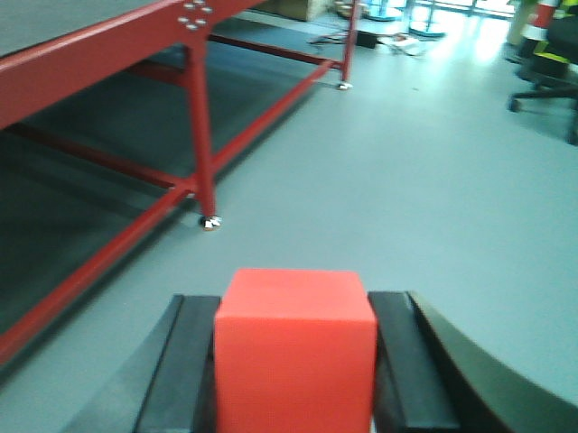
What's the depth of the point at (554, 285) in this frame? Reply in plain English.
The distance from the camera to the point at (554, 285) is 56.0 in.
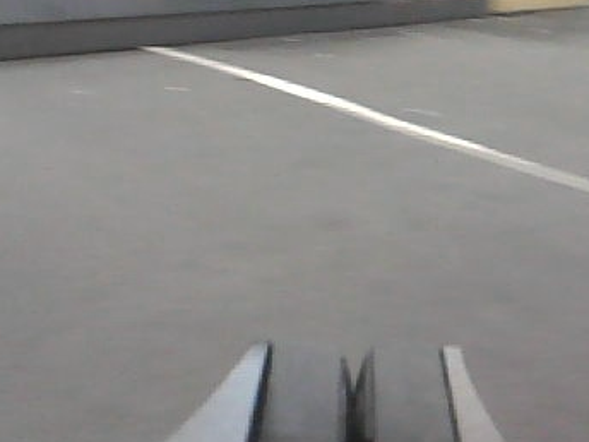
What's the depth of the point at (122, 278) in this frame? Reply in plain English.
The distance from the camera to the point at (122, 278) is 19.2 in.
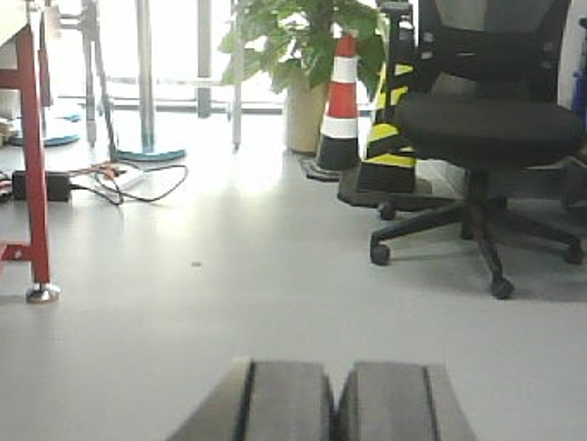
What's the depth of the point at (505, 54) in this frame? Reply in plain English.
The distance from the camera to the point at (505, 54) is 97.7 in.
